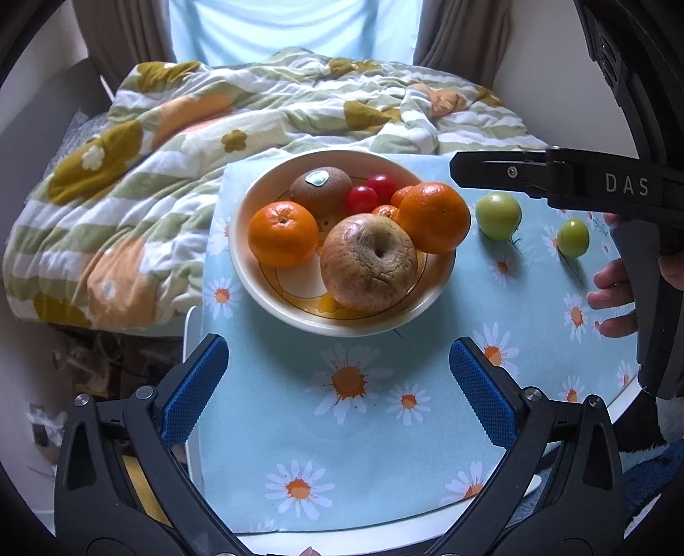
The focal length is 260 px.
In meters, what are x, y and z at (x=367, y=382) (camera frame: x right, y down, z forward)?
(0.022, 0.095, 0.191)

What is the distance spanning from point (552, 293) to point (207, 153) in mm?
726

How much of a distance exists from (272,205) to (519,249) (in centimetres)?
27.8

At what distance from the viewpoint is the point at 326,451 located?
0.162 metres

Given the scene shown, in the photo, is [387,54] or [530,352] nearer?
[530,352]

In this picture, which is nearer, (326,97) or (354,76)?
(326,97)

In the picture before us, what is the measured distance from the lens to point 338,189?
9.43 inches

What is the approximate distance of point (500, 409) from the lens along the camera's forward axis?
0.207 ft

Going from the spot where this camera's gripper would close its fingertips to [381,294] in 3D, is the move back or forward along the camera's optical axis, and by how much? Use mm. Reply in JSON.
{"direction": "forward", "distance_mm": 37}

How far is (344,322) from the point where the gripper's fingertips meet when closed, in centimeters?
6.7

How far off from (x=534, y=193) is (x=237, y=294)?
22.7 cm

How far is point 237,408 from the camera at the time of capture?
0.568 feet

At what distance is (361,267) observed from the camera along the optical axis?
0.540 feet

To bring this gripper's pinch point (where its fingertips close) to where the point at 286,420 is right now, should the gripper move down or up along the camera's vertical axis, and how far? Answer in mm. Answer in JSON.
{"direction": "down", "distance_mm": 87}

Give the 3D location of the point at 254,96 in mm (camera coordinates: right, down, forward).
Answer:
(-272, -521, 682)

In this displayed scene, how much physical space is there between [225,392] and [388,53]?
1637mm

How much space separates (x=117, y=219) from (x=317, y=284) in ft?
1.903

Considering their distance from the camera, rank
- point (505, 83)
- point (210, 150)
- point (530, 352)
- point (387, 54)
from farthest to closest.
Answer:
point (387, 54)
point (505, 83)
point (210, 150)
point (530, 352)

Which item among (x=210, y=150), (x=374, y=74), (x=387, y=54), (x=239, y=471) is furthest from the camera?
(x=387, y=54)

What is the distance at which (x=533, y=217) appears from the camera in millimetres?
294

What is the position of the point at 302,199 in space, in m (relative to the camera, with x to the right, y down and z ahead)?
(-0.035, -0.056, 0.234)

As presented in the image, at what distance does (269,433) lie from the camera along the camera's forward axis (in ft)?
0.543

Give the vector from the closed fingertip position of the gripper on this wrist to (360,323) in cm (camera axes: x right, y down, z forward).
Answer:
(1.5, 0.9, 5.3)

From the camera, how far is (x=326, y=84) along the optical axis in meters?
0.833

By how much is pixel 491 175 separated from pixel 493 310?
171 mm

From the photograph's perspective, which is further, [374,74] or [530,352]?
[374,74]

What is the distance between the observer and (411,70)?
943mm
